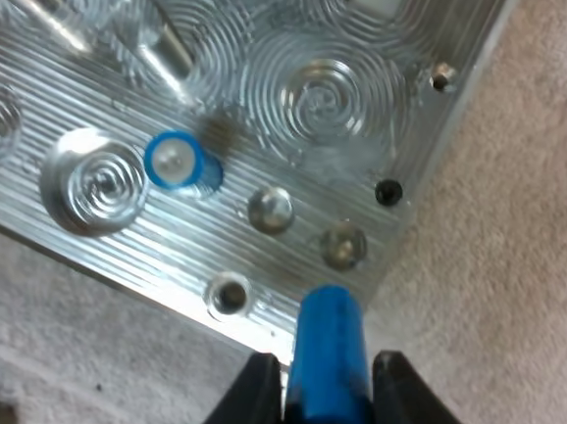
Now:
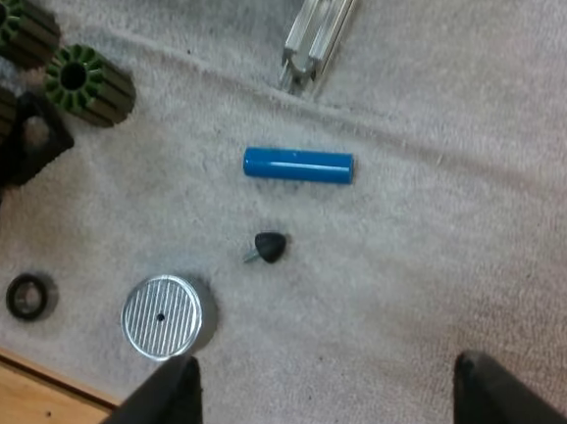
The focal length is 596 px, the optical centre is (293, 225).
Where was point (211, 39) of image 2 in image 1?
[131, 372]
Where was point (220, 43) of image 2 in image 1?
[143, 378]
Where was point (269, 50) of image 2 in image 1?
[209, 393]
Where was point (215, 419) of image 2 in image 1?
out of view
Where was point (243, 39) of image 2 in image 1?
[176, 376]
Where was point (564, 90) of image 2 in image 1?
out of view
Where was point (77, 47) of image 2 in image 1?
out of view
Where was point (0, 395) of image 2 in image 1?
out of view
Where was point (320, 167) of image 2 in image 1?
out of view
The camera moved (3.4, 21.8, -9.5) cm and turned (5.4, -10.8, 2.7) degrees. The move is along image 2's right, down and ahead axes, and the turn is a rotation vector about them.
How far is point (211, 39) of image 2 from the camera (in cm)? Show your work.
Same point in image 1: (131, 372)
Lens distortion: small
Corrected for the turn = (131, 372) rotated by (-5.4, 10.8, -2.7) degrees = (253, 432)
Shift in y = 432 - 39 = 393 px
Pixels from centre = 432 - 225 = 207 px
Depth = (focal length * move down - pixels from centre * move ahead) / shift = (596 * 21.8 - 207 * (-9.5)) / 393 = (12992.8 - (-1966.5)) / 393 = 14959.3 / 393 = 38.1 cm
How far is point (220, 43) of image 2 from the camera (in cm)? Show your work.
Same point in image 1: (143, 378)
Lens distortion: small
Corrected for the turn = (143, 378) rotated by (-5.4, 10.8, -2.7) degrees = (264, 439)
Shift in y = 439 - 43 = 396 px
Pixels from centre = 439 - 225 = 214 px
Depth = (focal length * move down - pixels from centre * move ahead) / shift = (596 * 21.8 - 214 * (-9.5)) / 396 = (12992.8 - (-2033)) / 396 = 15025.8 / 396 = 37.9 cm
